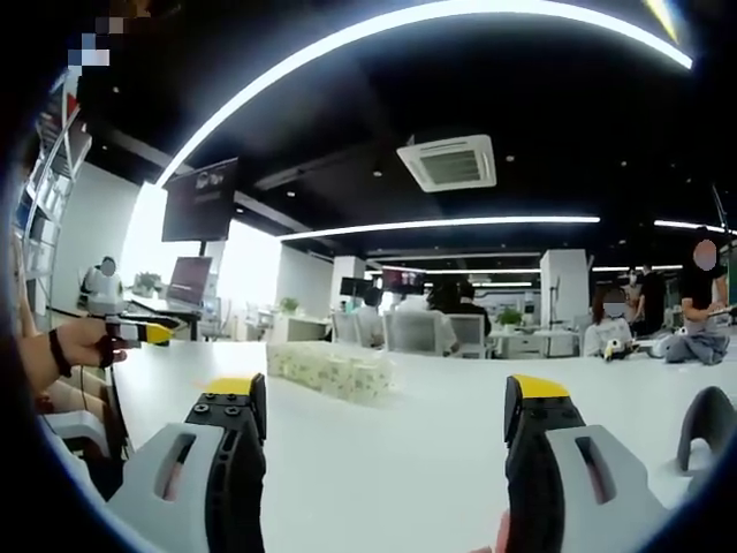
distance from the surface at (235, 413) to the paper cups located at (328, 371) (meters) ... 0.45
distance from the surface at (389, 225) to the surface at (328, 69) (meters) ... 3.16
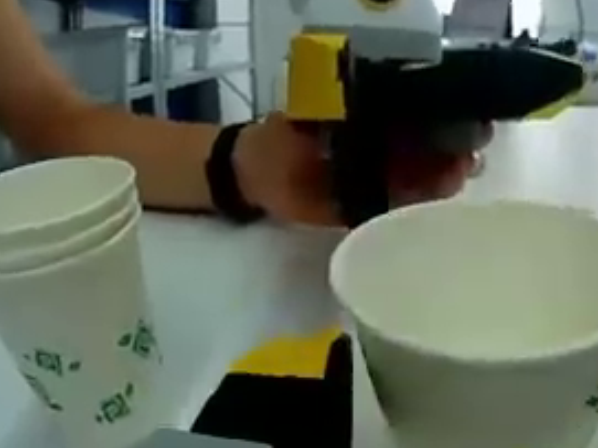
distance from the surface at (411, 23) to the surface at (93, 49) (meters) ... 1.37
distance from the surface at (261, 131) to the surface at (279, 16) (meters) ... 4.83
